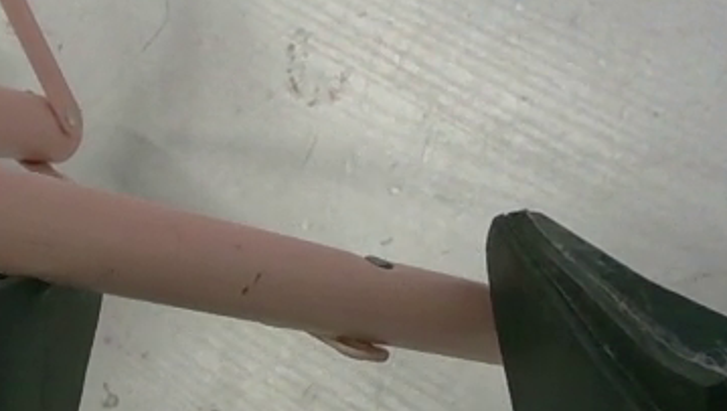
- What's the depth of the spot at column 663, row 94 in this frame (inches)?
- 9.6 inches
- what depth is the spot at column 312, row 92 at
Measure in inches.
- 10.7 inches
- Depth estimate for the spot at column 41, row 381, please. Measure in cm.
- 11.9 centimetres
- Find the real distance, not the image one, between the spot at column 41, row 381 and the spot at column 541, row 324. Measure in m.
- 0.068 metres
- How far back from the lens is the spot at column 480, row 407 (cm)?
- 25.6 centimetres
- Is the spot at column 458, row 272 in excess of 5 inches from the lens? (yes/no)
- yes
